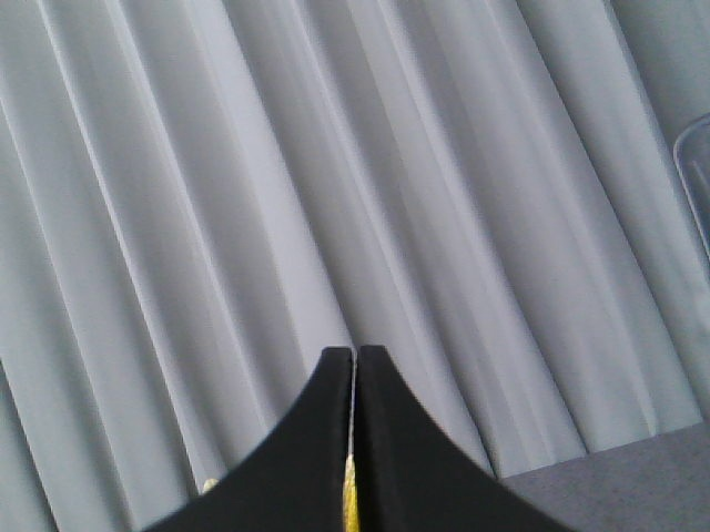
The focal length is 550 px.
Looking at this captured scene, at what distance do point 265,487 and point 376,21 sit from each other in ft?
2.678

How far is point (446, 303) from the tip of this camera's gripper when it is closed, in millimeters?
702

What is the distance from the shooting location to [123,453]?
892 millimetres

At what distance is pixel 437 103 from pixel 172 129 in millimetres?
407

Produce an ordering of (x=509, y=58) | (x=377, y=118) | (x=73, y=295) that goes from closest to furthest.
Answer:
(x=509, y=58)
(x=377, y=118)
(x=73, y=295)

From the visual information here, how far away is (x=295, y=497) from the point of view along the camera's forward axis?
0.212ft

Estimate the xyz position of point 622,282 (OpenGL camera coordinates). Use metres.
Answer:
(0.359, -0.045, -0.747)

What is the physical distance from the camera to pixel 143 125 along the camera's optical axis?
874 millimetres

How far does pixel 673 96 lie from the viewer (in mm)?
733

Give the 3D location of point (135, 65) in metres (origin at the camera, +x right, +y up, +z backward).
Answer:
(-0.339, 0.282, -0.854)

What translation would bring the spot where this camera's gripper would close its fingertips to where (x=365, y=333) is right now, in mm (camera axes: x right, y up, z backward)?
(15, -98, -713)

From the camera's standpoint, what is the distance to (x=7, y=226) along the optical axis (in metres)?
0.926

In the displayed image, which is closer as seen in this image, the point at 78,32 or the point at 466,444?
the point at 466,444

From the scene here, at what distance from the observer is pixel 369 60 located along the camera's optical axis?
809mm

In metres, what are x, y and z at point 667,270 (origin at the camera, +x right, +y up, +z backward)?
(0.420, -0.030, -0.749)

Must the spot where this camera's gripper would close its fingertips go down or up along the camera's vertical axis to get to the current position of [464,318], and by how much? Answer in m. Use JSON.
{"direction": "down", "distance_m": 0.073}

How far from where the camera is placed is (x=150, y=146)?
87.3 cm

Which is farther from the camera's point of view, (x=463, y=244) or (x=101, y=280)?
(x=101, y=280)

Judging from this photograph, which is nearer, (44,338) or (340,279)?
(340,279)

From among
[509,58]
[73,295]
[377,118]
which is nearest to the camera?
[509,58]

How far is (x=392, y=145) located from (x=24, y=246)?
64.1 cm

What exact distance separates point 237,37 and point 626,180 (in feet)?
1.969

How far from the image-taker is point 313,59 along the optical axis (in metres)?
0.811

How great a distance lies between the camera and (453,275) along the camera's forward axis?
80.6 cm

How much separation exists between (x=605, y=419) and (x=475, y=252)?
29.4 cm

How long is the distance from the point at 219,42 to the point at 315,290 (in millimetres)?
404

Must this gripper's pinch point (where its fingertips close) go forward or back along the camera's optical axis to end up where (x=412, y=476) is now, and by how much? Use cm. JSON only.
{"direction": "back", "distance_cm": 4.9}
